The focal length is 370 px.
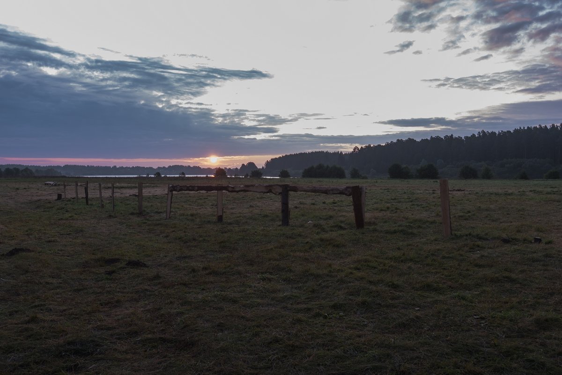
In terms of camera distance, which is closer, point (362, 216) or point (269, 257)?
point (269, 257)

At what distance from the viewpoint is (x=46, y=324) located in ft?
15.2

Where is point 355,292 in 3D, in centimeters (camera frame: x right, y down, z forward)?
(116, 164, 582)

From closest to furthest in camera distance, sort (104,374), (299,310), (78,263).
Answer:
(104,374) → (299,310) → (78,263)

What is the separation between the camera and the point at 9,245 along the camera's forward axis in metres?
9.93

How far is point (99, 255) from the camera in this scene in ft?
27.9

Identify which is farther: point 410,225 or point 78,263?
point 410,225

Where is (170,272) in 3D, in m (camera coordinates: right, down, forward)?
(-2.15, 1.64, 7.20)

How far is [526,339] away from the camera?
160 inches

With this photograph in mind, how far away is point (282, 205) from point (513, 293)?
8.19m

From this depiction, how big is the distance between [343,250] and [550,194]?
22.7m

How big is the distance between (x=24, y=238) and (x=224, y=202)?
43.4 feet

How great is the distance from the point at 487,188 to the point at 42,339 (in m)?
40.2

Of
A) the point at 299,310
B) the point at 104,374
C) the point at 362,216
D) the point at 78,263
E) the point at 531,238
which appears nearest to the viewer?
the point at 104,374

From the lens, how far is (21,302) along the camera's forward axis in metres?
5.51

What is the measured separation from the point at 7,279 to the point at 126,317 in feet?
11.2

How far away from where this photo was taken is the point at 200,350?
12.9 feet

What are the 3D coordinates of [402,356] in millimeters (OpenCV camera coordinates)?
(1218, 1705, 3734)

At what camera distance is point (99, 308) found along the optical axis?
5199mm

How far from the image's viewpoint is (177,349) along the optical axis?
3971mm

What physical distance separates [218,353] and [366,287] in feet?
9.51

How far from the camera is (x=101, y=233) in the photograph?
1191 centimetres

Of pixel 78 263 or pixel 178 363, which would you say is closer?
pixel 178 363
